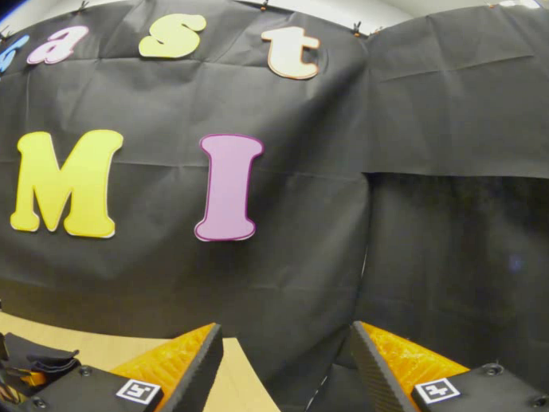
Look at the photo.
> Taking 58 in as the threshold, is the spot at x=381, y=322 beyond it from the camera?
no
> Depth reading at the spot at x=89, y=300? [inches] Leave out the unit.
22.5
> What distance is the spot at x=426, y=204 from the camera at? [inches] Leave out the unit.
27.5
